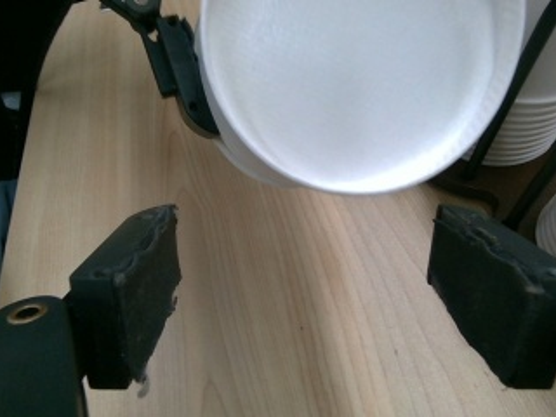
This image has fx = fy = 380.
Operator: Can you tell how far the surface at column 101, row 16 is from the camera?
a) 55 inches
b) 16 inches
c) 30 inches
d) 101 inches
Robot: b) 16 inches
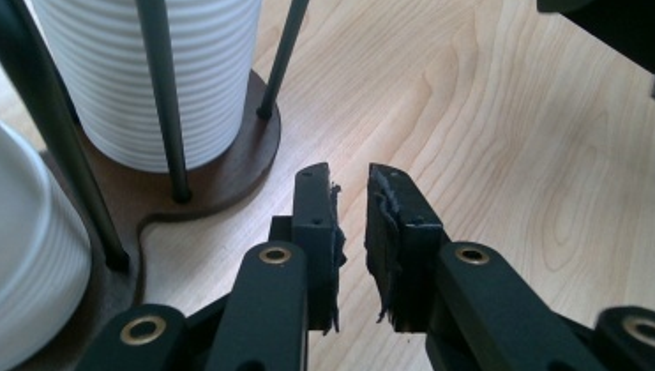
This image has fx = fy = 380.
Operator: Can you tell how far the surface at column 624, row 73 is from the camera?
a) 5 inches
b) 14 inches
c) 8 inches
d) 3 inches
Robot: b) 14 inches
